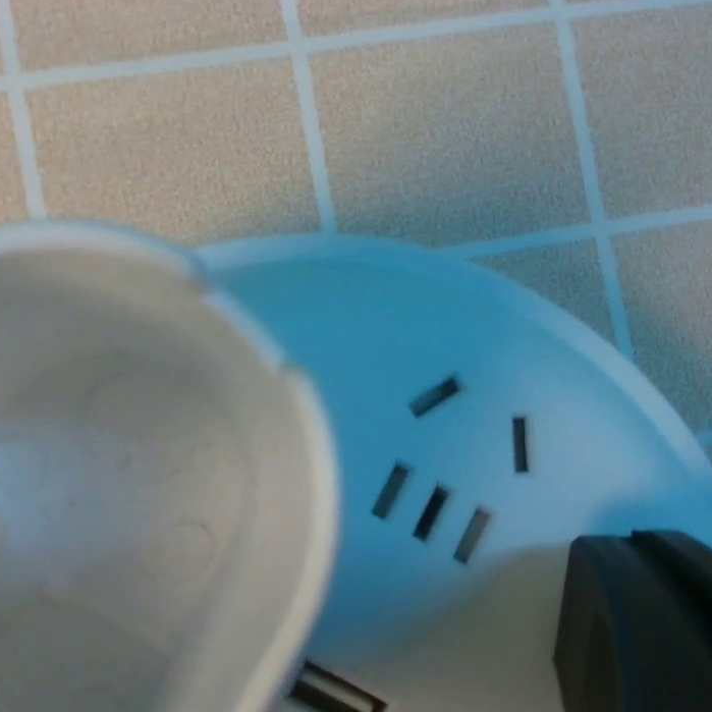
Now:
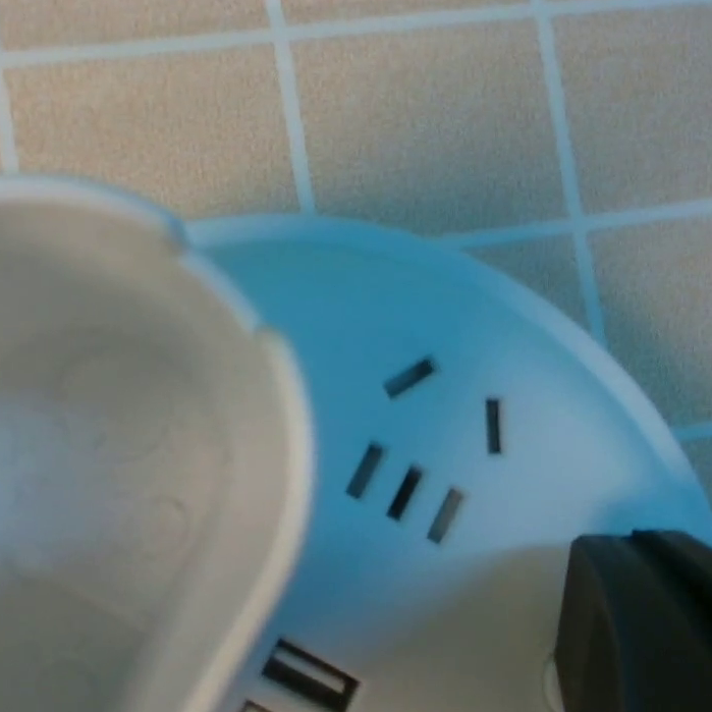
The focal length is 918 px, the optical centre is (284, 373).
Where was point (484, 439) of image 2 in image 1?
[511, 457]
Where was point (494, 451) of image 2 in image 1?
[522, 470]
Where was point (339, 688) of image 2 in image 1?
[367, 710]
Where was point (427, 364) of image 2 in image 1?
[452, 382]
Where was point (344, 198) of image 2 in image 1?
[365, 208]
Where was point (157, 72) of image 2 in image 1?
[175, 88]
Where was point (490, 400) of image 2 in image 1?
[516, 418]
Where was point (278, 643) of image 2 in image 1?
[305, 666]
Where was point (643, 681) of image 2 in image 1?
on the gripper
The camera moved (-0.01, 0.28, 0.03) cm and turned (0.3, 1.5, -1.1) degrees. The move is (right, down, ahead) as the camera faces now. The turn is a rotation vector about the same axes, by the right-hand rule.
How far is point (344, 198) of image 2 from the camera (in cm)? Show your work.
In image 1: (365, 208)
Lens distortion: small
Corrected for the turn = (365, 208) rotated by (-0.3, -1.5, 1.1) degrees = (344, 215)
Parallax in y = 215 - 198 = 17 px
Pixels from centre = 215 - 373 = -158 px
Depth = (focal length * move down - pixels from centre * move ahead) / parallax = (918 * 0.28 - (-158) * 0.03) / 17 = (257.04 - (-4.74)) / 17 = 261.78 / 17 = 15.4 cm
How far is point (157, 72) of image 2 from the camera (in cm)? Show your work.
In image 1: (175, 88)
Lens distortion: small
Corrected for the turn = (175, 88) rotated by (-0.3, -1.5, 1.1) degrees = (156, 90)
Parallax in y = 90 - 72 = 18 px
Pixels from centre = 90 - 373 = -283 px
Depth = (focal length * move down - pixels from centre * move ahead) / parallax = (918 * 0.28 - (-283) * 0.03) / 18 = (257.04 - (-8.49)) / 18 = 265.53 / 18 = 14.8 cm
